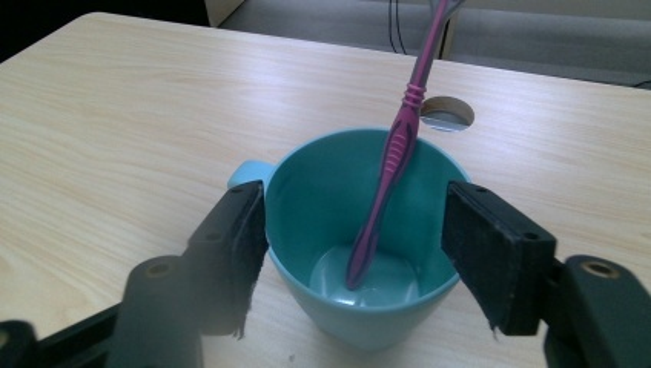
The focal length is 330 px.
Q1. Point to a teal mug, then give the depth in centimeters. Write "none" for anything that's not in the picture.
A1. [361, 230], 18.1 centimetres

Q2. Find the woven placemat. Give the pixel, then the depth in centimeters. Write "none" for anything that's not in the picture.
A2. none

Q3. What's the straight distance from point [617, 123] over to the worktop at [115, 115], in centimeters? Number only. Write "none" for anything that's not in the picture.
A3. 47.3

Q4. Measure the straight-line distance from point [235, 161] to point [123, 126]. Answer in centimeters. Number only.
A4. 13.6

